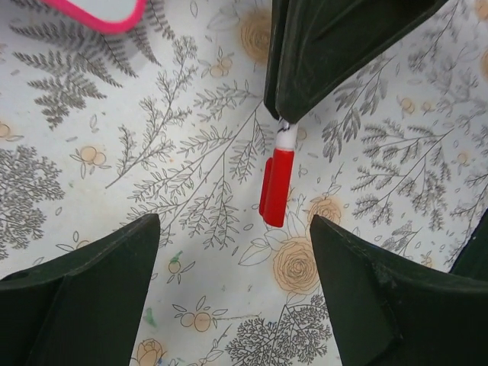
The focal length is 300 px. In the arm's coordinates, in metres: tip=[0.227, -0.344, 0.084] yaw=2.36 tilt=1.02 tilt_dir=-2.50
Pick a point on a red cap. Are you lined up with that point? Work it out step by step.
Red cap: pixel (278, 168)
Spot straight below the gripper: (216, 222)
Offset right in the picture ≈ 0.022 m
Offset up in the picture ≈ 0.027 m
Picture right, in the arm's axes = (cos(yaw), sin(yaw)) = (cos(2.36), sin(2.36)) = (-0.710, 0.704)
Picture up, in the arm's axes = (-sin(yaw), cos(yaw)) = (-0.704, -0.710)
Move = offset right × picture right + offset up × picture up = 0.022 × (-0.710, 0.704) + 0.027 × (-0.704, -0.710) = (-0.035, -0.004) m
New position = tip + move = (0.227, -0.344) + (-0.035, -0.004) = (0.192, -0.348) m
Length of the move = √((-0.035)² + (-0.004)²) = 0.035 m
Lined up (within 0.02 m)? 0.035 ≥ 0.02, so no
